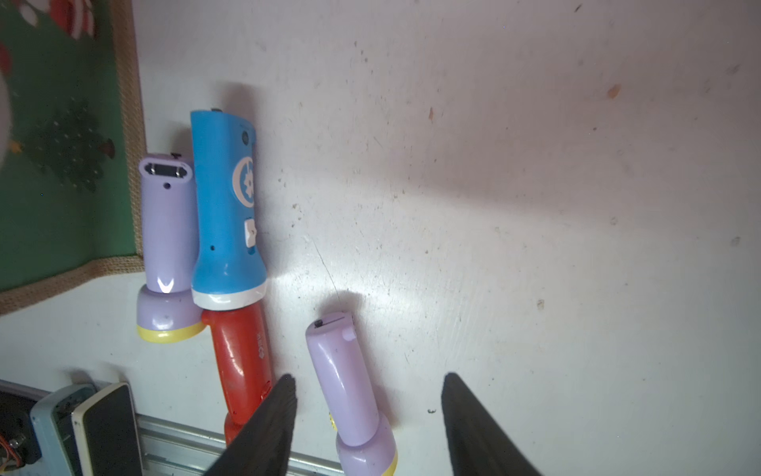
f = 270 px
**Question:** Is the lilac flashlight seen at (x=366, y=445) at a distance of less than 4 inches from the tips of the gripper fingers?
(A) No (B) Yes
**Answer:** A

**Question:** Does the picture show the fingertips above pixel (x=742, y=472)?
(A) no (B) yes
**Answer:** B

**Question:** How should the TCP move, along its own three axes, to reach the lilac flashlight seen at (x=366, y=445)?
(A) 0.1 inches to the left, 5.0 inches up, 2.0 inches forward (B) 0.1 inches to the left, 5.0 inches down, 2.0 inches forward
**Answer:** B

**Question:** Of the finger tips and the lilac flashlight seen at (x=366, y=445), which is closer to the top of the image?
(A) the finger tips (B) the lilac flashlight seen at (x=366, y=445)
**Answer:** A

